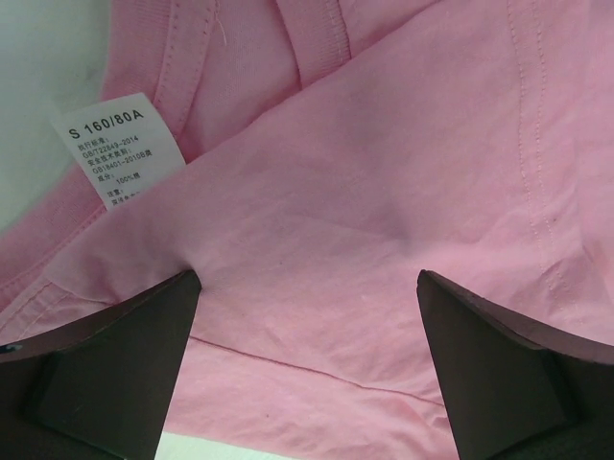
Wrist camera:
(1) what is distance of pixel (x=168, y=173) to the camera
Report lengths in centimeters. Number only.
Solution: 12.0
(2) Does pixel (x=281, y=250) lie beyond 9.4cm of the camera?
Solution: yes
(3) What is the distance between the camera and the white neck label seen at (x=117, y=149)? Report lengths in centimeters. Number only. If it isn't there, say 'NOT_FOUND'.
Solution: 11.3
